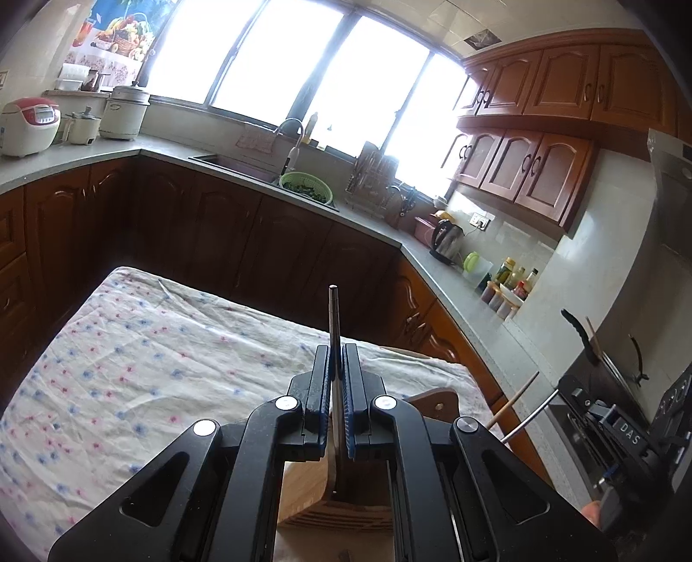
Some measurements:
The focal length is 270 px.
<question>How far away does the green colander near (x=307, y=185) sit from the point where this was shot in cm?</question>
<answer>143.7</answer>
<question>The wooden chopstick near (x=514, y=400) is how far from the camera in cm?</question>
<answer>18.4</answer>
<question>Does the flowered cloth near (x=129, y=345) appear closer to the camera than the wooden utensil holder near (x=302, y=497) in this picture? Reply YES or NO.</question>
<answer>NO</answer>
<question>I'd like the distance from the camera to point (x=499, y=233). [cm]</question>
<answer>133.7</answer>
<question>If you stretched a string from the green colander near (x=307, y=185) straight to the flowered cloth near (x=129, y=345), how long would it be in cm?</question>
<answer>134.1</answer>
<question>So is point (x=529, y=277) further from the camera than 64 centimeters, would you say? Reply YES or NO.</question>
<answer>YES</answer>
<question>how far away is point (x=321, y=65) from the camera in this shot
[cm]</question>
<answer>140.7</answer>
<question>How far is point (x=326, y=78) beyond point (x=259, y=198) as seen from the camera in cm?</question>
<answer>33.9</answer>
